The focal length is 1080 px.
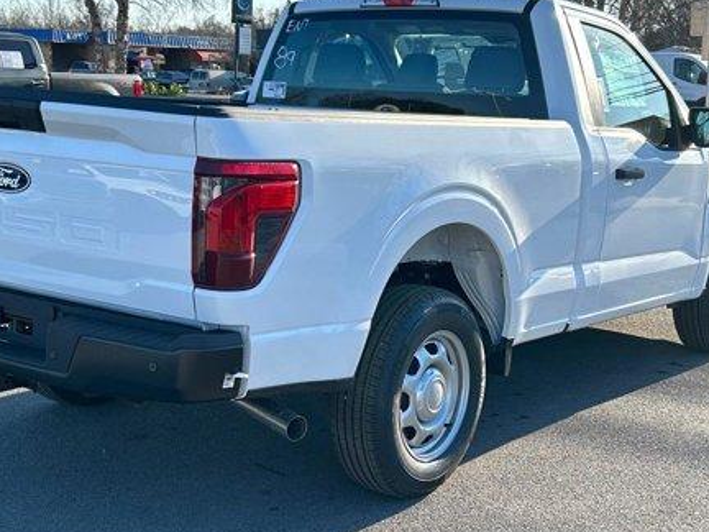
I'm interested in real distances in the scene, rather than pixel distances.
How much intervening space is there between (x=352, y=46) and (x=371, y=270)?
2.13 m

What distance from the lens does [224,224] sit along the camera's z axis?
3325 mm

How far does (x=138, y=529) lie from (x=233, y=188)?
1.47m

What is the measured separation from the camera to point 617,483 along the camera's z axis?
15.1 feet

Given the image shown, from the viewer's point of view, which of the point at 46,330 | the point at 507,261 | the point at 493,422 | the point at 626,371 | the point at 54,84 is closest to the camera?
the point at 46,330

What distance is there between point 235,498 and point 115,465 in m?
0.63

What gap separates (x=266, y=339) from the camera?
3.48 meters

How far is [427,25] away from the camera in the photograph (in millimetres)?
5436

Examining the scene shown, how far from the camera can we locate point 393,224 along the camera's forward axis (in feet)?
12.6

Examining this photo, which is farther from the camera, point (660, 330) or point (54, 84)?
point (54, 84)

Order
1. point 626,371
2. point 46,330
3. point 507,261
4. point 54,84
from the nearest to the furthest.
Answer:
point 46,330, point 507,261, point 626,371, point 54,84

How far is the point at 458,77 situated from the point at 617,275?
1.25m

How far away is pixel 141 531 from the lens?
4.01m

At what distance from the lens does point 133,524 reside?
13.3 ft

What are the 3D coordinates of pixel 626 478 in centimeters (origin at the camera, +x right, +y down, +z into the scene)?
(116, 90, 465)

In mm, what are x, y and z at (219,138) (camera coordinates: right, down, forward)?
(-417, -391, 3296)

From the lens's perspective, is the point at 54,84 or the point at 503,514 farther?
the point at 54,84

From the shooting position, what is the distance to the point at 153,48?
251ft

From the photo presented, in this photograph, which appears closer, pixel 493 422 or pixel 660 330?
pixel 493 422

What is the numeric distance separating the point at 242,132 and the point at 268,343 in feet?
2.27

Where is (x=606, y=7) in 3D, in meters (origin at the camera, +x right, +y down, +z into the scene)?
(3.95, -4.06, 16.88)

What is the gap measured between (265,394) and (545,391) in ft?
8.84

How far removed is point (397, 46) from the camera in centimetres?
547
